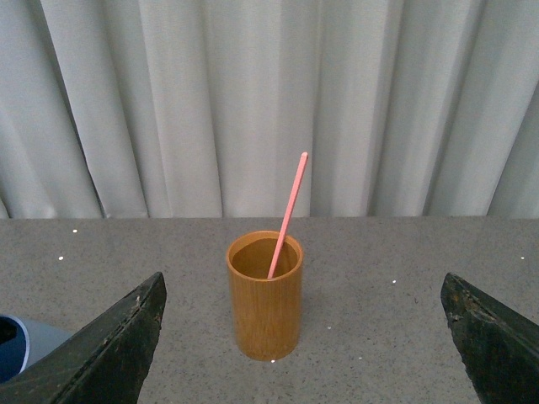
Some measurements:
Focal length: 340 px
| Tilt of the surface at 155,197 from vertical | 4° |
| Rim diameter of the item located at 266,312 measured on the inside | 0.07m |
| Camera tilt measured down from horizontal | 30° |
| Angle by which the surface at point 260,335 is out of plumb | 1° |
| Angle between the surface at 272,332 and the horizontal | 90° |
